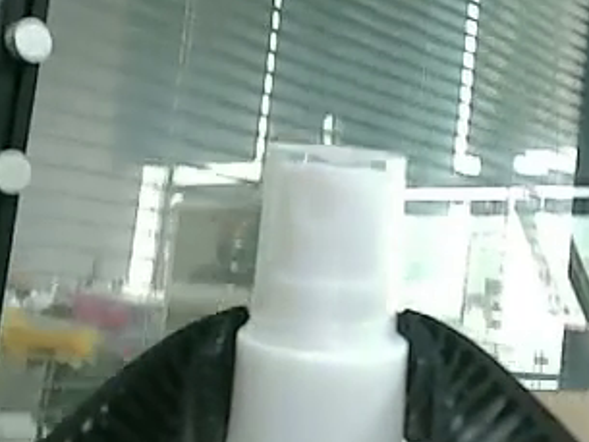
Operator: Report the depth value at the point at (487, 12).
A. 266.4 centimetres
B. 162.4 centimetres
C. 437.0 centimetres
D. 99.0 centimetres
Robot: D. 99.0 centimetres
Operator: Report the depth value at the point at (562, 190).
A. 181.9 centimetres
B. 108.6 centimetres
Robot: B. 108.6 centimetres
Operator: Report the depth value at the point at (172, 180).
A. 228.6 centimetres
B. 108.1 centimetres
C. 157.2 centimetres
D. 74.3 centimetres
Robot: D. 74.3 centimetres
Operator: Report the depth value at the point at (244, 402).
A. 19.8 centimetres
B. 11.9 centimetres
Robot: B. 11.9 centimetres
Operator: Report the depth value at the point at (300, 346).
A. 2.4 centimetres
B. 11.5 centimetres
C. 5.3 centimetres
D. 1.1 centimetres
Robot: B. 11.5 centimetres
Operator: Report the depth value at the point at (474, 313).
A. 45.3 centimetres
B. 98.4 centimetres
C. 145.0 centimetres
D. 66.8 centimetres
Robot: B. 98.4 centimetres
